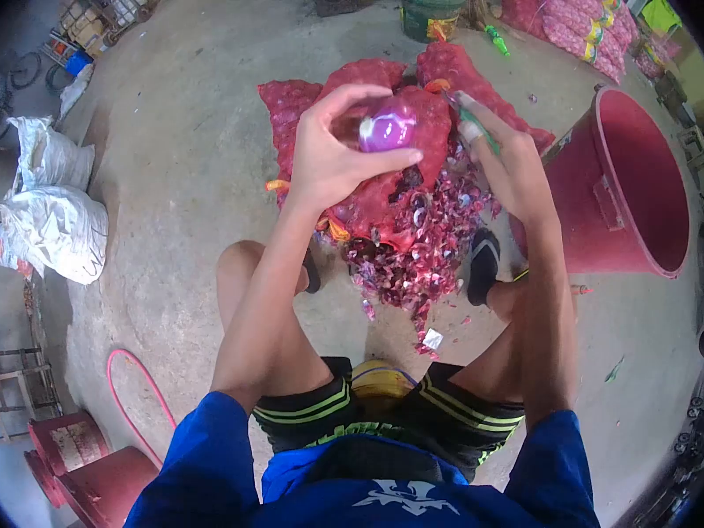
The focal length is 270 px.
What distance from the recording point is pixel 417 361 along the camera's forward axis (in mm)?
801

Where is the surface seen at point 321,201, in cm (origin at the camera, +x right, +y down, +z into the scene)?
(-2.9, -6.0, 25.5)

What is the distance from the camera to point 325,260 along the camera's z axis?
2.797 feet

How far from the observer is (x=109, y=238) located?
0.978 metres

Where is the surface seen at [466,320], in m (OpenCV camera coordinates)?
(0.362, 0.178, 0.793)

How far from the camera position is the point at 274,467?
38.4 centimetres

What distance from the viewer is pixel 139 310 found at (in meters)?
0.897

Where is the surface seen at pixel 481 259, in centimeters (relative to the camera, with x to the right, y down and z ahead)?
(39.6, -1.3, 76.9)

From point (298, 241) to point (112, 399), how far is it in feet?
5.147

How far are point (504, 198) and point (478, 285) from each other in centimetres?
58.1

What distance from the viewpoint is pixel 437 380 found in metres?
0.458

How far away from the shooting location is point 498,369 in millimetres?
322

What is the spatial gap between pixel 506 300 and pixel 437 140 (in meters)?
0.496

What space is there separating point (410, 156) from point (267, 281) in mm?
191

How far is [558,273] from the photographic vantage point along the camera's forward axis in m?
0.240

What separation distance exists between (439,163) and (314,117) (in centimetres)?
65.2

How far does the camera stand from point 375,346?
2.688 feet

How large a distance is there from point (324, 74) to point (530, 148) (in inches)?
39.20
